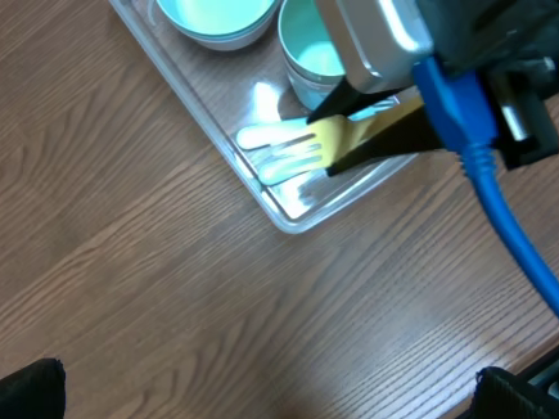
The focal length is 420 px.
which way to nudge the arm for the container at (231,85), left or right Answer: Left
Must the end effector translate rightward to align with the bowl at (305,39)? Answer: Yes
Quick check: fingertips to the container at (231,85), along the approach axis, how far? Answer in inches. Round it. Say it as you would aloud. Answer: Fifteen inches
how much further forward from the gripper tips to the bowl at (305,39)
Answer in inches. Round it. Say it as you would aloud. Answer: Thirteen inches
